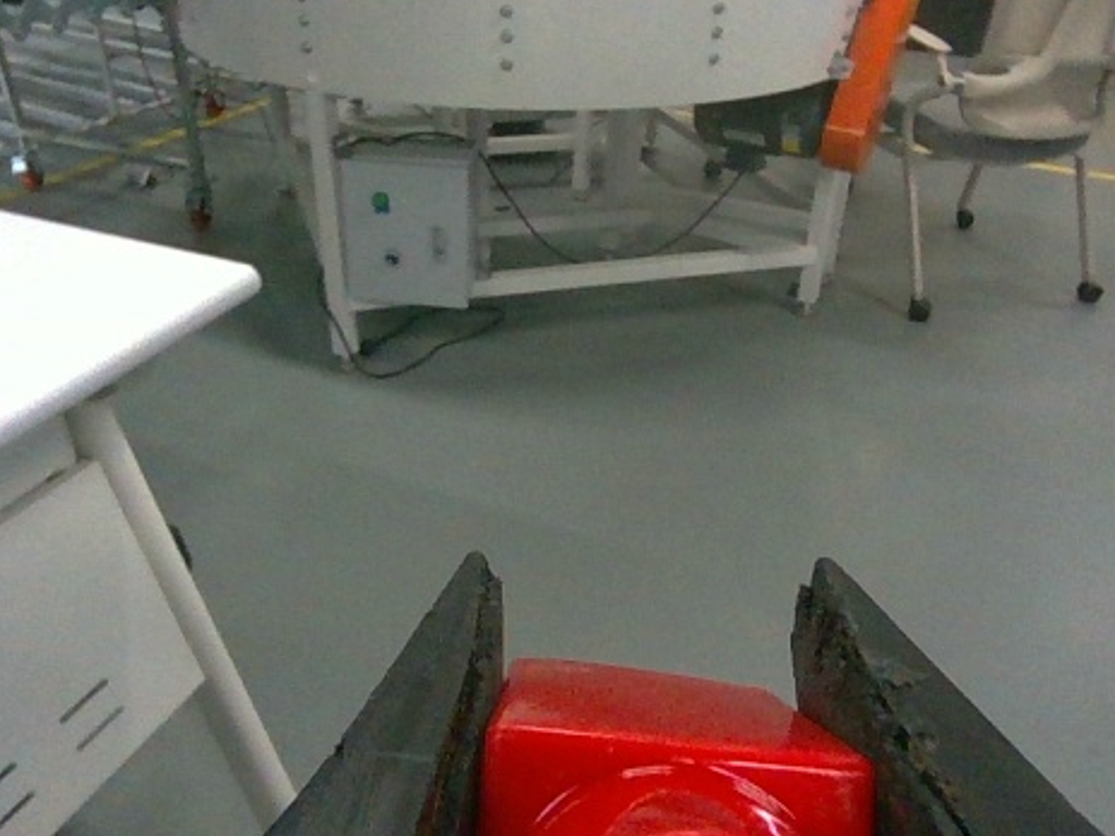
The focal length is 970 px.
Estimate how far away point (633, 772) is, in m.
0.076
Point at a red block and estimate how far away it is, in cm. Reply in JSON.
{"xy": [650, 796], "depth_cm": 7.3}
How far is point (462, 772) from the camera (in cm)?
7.4
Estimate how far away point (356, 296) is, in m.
2.031
